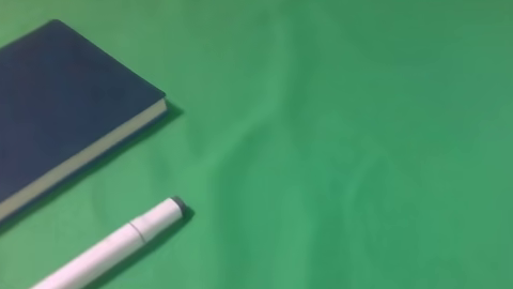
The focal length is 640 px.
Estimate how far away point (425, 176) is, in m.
0.47
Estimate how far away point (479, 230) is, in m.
0.43
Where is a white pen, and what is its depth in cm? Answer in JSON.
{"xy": [75, 275], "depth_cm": 40.5}
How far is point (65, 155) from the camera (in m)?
0.47
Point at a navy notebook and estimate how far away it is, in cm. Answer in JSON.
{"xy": [61, 102], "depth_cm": 50.5}
